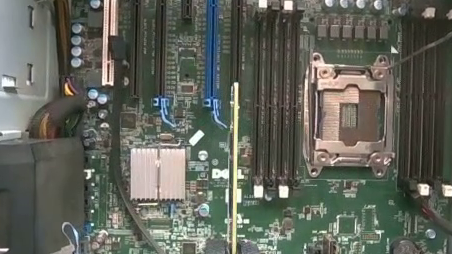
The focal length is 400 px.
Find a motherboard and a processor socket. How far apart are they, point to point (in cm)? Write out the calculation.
Motherboard: at (303, 23), depth ≈ 32.7 cm
Processor socket: at (348, 97), depth ≈ 32.6 cm
Gap in the image plane ≈ 7.2 cm
Depth gap = 32.7 − 32.6 = 0.1 cm
Straight-line distance = √(gap in the image plane² + depth gap²) = √(7.2² + 0.1²) = 7.2 cm
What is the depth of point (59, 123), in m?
0.26
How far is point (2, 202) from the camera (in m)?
0.19
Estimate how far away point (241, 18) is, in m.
0.32
